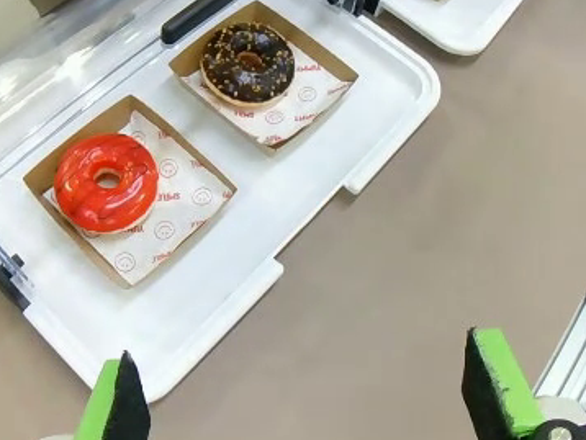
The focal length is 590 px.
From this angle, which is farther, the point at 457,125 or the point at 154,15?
the point at 457,125

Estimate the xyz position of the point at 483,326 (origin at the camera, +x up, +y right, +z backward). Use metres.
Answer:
(-0.100, 0.179, -0.531)

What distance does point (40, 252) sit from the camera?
0.483 meters

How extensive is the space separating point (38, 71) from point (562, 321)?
1.690ft

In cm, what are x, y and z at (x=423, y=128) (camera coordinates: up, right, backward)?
(9.4, 13.7, -60.5)

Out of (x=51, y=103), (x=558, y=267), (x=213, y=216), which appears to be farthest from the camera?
(x=558, y=267)

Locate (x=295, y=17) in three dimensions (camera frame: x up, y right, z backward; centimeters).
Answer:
(21.9, 0.5, -61.6)

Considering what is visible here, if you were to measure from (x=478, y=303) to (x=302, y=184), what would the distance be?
0.661 feet

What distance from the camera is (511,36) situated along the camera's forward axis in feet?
2.244

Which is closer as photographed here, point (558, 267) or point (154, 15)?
point (154, 15)

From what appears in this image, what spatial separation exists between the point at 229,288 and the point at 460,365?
0.217m

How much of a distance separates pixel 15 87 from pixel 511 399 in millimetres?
353

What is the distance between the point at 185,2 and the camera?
0.374 m

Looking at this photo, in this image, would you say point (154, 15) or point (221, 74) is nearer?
point (154, 15)

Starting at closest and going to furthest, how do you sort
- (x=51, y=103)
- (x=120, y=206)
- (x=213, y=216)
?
(x=51, y=103)
(x=120, y=206)
(x=213, y=216)

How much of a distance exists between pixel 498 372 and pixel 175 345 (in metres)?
0.386

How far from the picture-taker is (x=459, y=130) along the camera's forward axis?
24.11 inches

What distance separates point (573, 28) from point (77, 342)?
711 millimetres

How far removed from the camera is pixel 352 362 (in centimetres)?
49.9

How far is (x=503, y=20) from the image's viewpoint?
0.655 meters

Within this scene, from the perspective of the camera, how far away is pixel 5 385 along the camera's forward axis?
1.447ft

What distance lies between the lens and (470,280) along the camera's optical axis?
54.7 cm

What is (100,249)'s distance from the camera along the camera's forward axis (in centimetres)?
49.1
